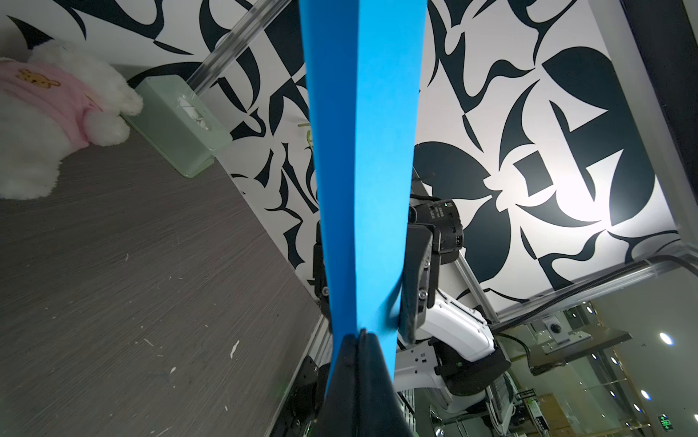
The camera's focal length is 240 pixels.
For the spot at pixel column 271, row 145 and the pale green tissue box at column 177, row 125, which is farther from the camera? The spot at pixel column 271, row 145
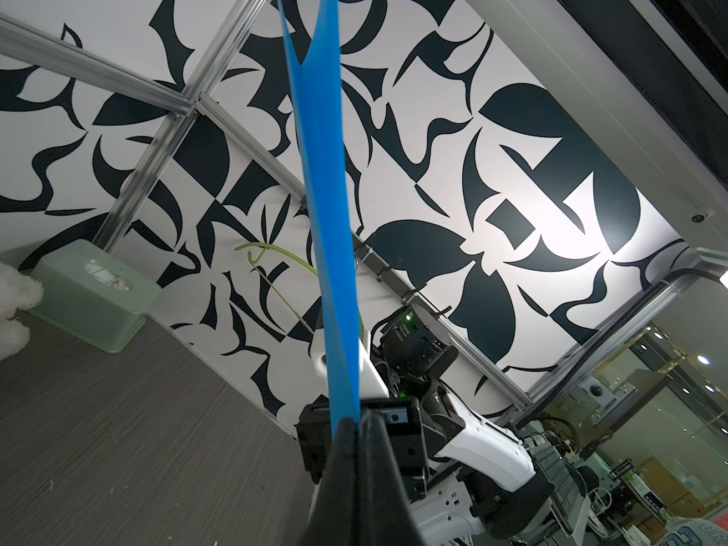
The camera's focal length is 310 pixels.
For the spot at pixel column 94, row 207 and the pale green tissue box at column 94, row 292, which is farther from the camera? The spot at pixel column 94, row 207
